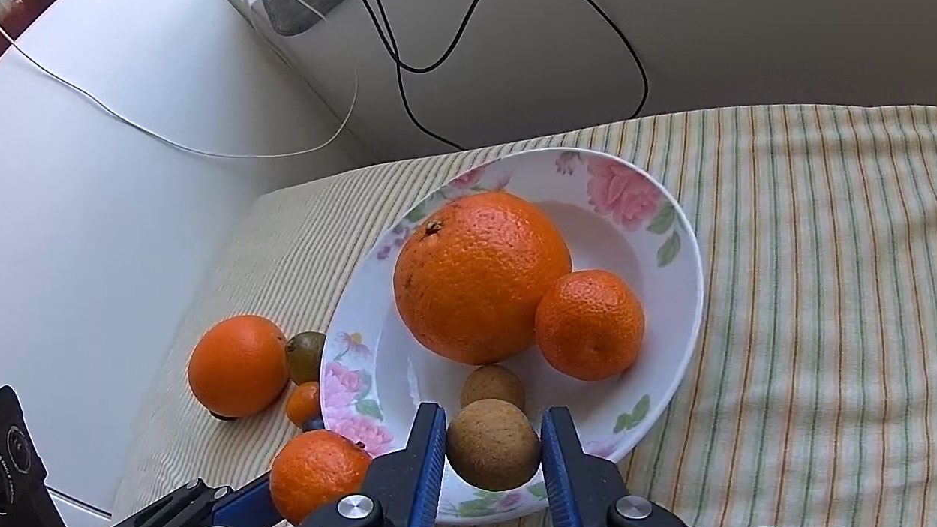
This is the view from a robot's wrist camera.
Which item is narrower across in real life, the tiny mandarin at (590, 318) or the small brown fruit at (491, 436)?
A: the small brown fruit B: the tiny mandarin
A
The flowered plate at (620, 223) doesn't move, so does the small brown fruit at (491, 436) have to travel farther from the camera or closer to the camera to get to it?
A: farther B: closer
A
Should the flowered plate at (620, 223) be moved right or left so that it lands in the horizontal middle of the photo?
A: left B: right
A
